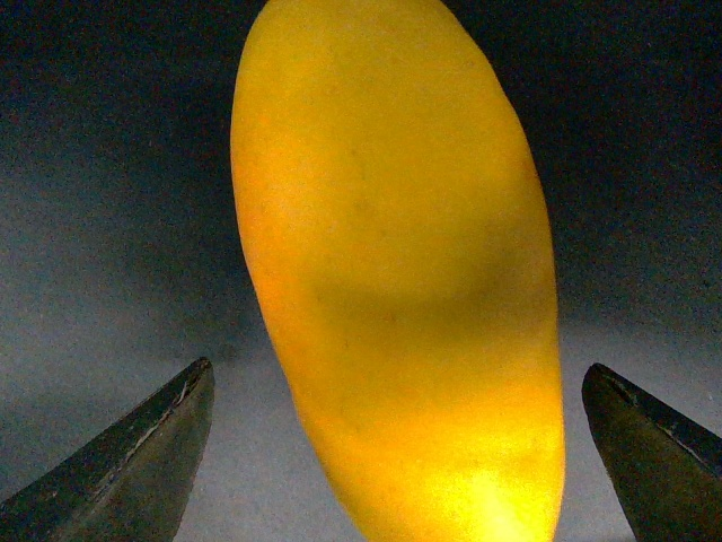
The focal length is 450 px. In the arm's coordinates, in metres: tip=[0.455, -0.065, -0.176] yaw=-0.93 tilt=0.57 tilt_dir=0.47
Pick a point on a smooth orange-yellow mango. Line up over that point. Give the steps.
Smooth orange-yellow mango: at (395, 282)
Where the gripper would land: (396, 377)
Offset right in the image ≈ -0.007 m
Offset up in the image ≈ 0.020 m
Image right, in the arm's axes = (cos(yaw), sin(yaw)) = (cos(-0.93), sin(-0.93)) = (0.598, -0.802)
Image up, in the arm's axes = (-sin(yaw), cos(yaw)) = (0.802, 0.598)
Move = offset right × image right + offset up × image up = -0.007 × (0.598, -0.802) + 0.020 × (0.802, 0.598) = (0.012, 0.018) m
Goal = tip + move = (0.455, -0.065) + (0.012, 0.018) = (0.467, -0.047) m
Distance to move = √(0.012² + 0.018²) = 0.022 m
Lined up before moving (within 0.02 m)? 0.022 ≥ 0.02, so no
